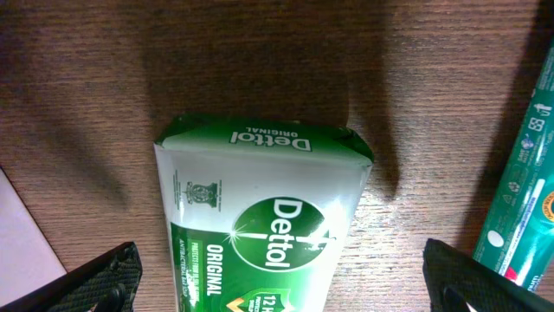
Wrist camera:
Tapping the green packet located at (264, 178) on its right side as the camera sees it: will that move the green packet located at (264, 178) away from the white strip located at (530, 207)?
yes
Suppose the white strip located at (530, 207) was accidentally set down in the green packet located at (264, 178)'s spot. To return it, should it go left or right in this view?
right
